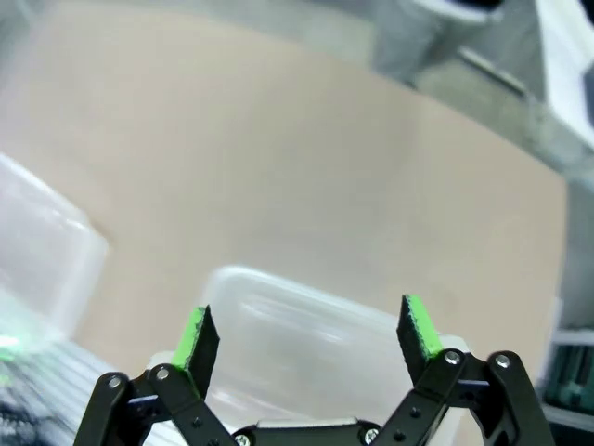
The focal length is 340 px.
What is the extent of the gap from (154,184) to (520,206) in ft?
1.98

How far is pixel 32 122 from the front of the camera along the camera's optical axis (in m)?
0.49

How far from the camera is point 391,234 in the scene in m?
0.47

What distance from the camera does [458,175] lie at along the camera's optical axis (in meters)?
0.50

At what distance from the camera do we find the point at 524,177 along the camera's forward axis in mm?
510

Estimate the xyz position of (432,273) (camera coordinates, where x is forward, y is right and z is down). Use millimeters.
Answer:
(465, 197, 64)

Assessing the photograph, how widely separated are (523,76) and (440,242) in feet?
5.39

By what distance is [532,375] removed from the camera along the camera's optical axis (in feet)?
1.40

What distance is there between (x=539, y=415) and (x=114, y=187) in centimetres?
55.0

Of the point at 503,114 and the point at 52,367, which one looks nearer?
the point at 52,367

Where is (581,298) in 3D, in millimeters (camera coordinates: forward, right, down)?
(1293, 1499, 363)

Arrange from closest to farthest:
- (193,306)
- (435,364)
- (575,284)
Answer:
(435,364) → (193,306) → (575,284)

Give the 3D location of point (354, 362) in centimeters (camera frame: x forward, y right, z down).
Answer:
(43.3, 7.8, 18.2)

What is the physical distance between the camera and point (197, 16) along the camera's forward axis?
1.791ft

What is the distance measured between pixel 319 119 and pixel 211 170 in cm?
18.5

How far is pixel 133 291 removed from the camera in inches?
17.41

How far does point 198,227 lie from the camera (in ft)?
1.52

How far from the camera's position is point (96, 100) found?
49.9 cm

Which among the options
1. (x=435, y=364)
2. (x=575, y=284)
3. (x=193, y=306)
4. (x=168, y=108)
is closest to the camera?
(x=435, y=364)

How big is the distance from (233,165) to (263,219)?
0.307ft

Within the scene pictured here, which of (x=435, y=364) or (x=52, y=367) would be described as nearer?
(x=435, y=364)

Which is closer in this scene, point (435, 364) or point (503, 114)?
point (435, 364)

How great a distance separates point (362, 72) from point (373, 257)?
12.47 inches
